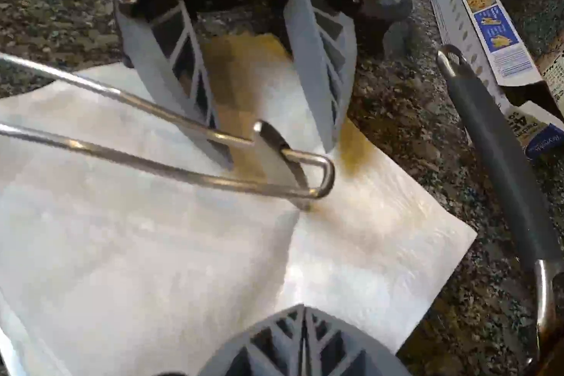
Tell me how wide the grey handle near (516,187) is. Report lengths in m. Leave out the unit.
0.024
